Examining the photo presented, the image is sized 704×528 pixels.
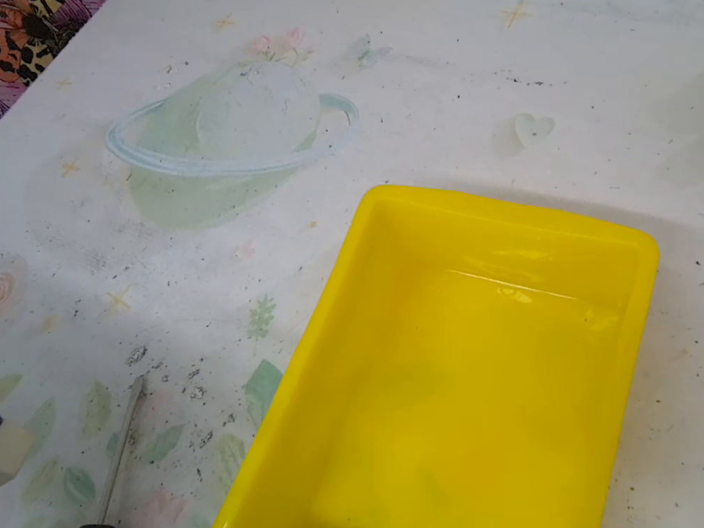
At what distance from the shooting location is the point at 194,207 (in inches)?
19.00

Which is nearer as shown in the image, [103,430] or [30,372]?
[103,430]

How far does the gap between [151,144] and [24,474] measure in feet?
0.974

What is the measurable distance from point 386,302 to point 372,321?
19 millimetres

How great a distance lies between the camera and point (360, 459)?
11.96 inches

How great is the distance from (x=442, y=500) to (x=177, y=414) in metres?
0.210

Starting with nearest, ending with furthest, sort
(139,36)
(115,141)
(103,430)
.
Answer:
(103,430)
(115,141)
(139,36)

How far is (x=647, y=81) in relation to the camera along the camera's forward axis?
35.7 cm

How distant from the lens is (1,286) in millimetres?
530

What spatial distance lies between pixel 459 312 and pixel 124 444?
0.860 feet

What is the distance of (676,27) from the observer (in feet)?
1.218

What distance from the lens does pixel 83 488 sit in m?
0.383

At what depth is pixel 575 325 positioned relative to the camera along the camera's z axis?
285 mm

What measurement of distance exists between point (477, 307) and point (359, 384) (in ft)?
0.313

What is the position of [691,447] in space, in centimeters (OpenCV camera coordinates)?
(19.1, 9.6, 22.4)

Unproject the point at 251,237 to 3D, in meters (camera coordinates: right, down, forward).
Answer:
(-0.078, -0.017, 0.438)

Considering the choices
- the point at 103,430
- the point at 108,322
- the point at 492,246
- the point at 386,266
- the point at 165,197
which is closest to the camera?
the point at 492,246

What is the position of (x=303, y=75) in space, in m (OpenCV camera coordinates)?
(-0.039, -0.169, 0.517)

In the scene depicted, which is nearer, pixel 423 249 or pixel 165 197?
pixel 423 249

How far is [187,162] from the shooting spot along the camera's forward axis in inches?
20.35

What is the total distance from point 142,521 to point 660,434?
13.52 inches

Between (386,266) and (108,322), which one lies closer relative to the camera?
(386,266)

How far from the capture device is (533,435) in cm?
26.4
